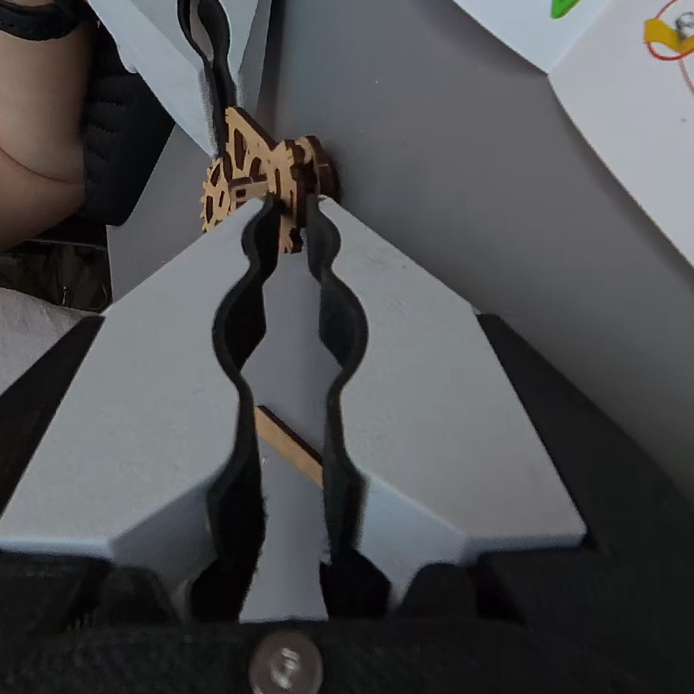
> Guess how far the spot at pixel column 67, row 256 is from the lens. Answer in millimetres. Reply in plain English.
The estimated depth of the spot at pixel column 67, row 256 from the camera is 2782 millimetres.
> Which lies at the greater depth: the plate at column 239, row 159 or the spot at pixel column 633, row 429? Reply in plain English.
Comparing how far the plate at column 239, row 159 and the spot at pixel column 633, row 429 are from the camera, the farther is the plate at column 239, row 159.
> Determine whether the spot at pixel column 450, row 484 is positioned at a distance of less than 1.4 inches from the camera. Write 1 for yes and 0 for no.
0
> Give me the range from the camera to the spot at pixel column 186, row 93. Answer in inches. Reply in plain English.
In this image, the depth of the spot at pixel column 186, row 93 is roughly 6.6 inches.
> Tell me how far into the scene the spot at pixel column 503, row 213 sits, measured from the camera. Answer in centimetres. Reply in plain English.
The spot at pixel column 503, row 213 lies at roughly 12.0 centimetres from the camera.
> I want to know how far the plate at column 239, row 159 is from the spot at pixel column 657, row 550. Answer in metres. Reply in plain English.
The Euclidean distance from the plate at column 239, row 159 to the spot at pixel column 657, row 550 measures 0.146 metres.
